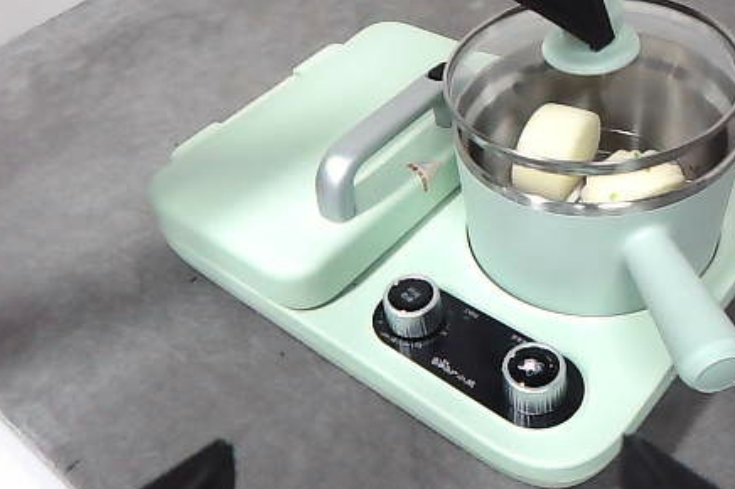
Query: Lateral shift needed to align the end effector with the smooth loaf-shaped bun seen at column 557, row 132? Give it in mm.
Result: right: 75 mm
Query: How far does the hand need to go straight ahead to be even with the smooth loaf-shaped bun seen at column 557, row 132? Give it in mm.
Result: about 324 mm
